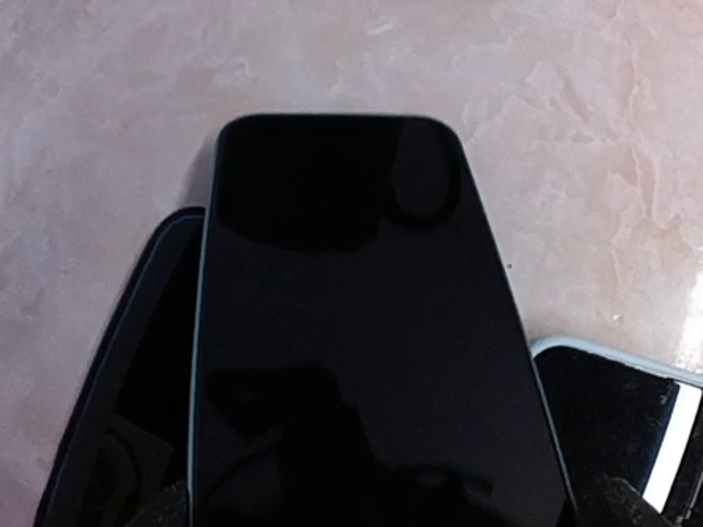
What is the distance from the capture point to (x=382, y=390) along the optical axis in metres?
0.106

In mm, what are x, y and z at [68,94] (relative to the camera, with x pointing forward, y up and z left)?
(189, 63, 109)

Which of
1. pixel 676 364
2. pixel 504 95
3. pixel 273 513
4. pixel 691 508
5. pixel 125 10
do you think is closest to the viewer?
pixel 273 513

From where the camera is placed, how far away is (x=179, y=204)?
0.173 m

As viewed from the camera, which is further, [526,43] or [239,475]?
[526,43]

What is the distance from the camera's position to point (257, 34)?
0.187 meters

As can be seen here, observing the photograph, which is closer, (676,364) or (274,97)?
(676,364)

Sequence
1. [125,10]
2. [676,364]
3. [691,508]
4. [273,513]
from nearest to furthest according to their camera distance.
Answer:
[273,513] < [691,508] < [676,364] < [125,10]

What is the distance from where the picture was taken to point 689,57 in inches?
6.76

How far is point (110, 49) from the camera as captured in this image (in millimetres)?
192

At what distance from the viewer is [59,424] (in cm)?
15.9

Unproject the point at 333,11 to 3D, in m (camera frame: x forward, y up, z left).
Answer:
(0.187, 0.090, 0.007)

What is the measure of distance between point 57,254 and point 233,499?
12.0 centimetres

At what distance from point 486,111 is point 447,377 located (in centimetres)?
9.9

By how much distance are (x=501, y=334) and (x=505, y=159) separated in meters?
0.074

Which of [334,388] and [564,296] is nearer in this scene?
[334,388]

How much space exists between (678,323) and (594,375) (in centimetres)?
3.9

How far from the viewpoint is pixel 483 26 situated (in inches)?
7.10

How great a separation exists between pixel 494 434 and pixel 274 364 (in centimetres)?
4.5

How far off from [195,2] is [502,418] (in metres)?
0.182

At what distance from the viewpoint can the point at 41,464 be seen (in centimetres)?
15.6

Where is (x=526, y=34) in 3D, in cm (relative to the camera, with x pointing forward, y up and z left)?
(17.8, 8.1, -6.1)

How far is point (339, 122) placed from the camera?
0.155 m
